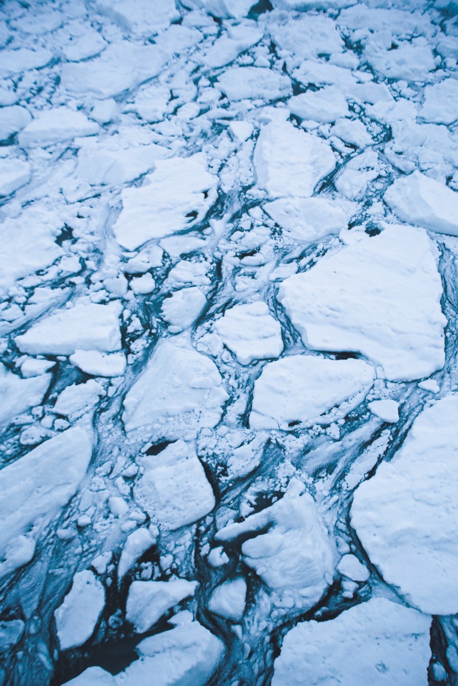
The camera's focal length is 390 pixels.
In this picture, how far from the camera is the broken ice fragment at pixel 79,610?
about 15.8 feet
